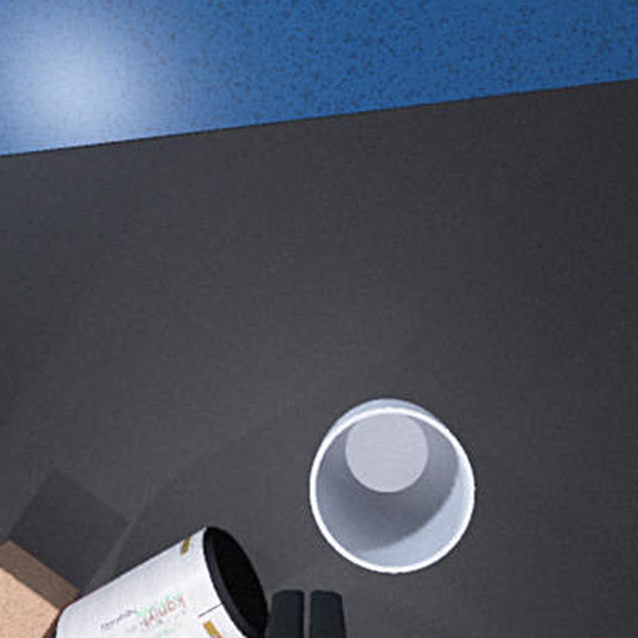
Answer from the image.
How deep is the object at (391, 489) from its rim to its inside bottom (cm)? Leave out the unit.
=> 10.0
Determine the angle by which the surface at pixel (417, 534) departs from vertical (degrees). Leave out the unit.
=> 4
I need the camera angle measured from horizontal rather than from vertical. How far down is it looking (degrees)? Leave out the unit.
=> 86
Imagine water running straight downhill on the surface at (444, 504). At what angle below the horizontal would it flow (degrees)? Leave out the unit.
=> 84
